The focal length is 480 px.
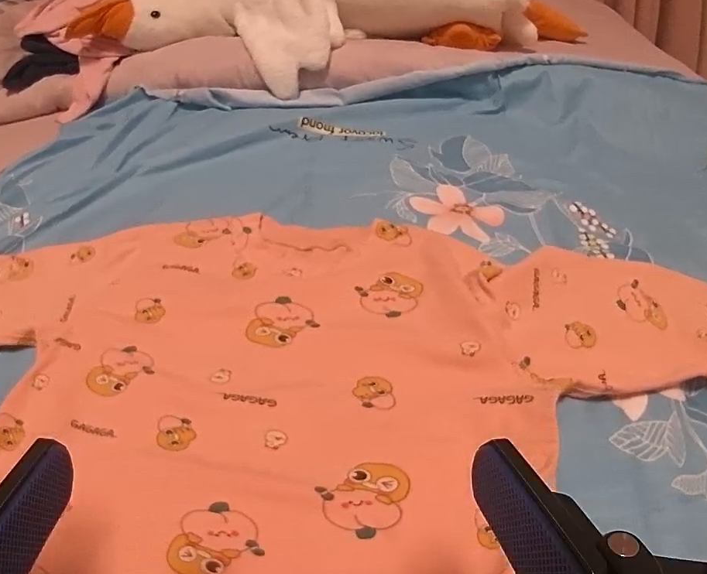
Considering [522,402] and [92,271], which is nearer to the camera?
[522,402]

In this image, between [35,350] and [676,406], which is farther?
[35,350]

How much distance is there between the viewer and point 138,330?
12.48 inches

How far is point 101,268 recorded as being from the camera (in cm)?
37.2

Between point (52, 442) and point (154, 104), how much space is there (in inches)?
26.89

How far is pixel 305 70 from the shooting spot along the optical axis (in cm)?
63.6

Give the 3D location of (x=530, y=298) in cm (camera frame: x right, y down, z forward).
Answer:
(12.9, 0.7, 33.2)

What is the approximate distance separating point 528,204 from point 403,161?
0.148 m

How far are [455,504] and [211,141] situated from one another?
1.537 feet

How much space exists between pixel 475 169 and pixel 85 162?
0.480 meters

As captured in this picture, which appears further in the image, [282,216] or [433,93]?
[433,93]

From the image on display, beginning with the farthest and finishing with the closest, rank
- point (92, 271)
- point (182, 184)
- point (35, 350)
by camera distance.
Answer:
1. point (182, 184)
2. point (92, 271)
3. point (35, 350)

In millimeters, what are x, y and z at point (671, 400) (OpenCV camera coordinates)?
(225, 74, 273)

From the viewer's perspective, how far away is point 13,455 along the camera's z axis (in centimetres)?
23.1

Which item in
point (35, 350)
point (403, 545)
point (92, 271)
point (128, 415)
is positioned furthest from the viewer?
point (92, 271)

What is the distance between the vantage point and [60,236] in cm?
41.7

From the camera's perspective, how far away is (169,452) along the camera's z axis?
0.245 m

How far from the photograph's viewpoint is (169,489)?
0.745 ft

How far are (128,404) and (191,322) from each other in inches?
3.05

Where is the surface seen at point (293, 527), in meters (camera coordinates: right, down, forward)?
(-0.027, 0.120, 0.216)

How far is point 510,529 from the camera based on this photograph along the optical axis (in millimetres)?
92

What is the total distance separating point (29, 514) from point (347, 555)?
0.168 metres

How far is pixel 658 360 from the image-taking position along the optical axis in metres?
0.296
